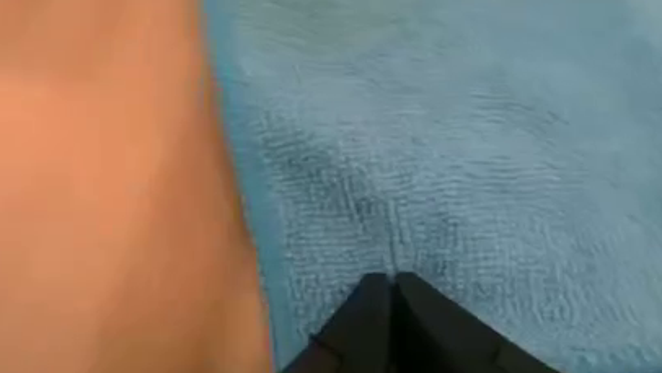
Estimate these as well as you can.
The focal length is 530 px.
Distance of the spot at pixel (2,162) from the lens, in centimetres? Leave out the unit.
10.9
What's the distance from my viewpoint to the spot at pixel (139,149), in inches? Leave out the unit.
4.5
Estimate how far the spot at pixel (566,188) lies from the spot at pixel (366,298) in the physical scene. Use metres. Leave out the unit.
0.060
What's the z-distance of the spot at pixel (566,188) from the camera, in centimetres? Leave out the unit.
12.0
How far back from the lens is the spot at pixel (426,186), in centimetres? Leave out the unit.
11.4
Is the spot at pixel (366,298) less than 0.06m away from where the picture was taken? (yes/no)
No.
